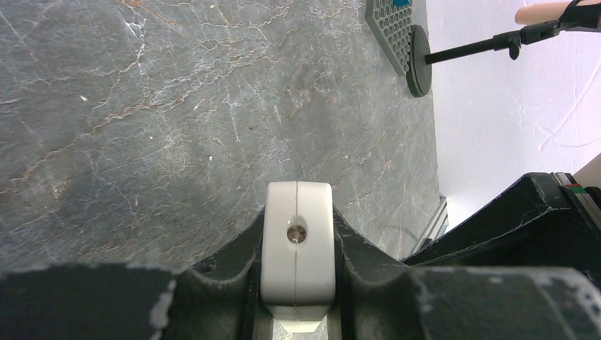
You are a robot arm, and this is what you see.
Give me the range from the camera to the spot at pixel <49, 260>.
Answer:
Close to 10.6 cm.
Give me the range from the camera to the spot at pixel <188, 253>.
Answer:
Close to 15.1 cm.
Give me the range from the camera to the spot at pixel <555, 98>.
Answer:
Close to 56.8 cm.
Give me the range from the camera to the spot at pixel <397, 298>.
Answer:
Close to 3.6 cm.
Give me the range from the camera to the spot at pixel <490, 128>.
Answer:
Close to 63.5 cm.
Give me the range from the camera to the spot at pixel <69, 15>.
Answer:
Close to 11.1 cm.
